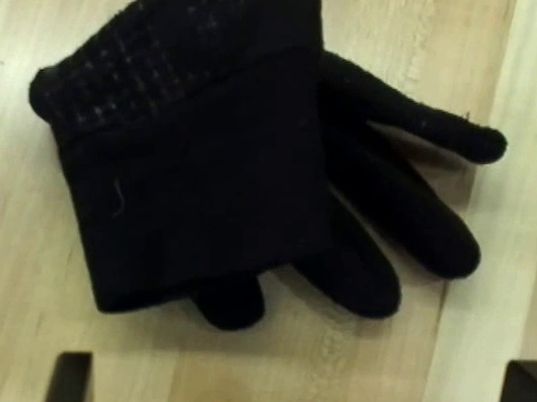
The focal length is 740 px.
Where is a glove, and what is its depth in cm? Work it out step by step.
Pixel: (177, 102)
Opposite edges: (64, 174), (316, 91)
Span in pixels = sqrt((316 - 64)**2 + (174 - 91)**2) = 265 px
True span ~ 8.0 cm
Depth = focal length * true span / span in pixels = 740 * 8.0 / 265 = 22.3 cm
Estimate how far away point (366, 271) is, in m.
0.233
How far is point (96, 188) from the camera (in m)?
0.224
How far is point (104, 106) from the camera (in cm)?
22.3
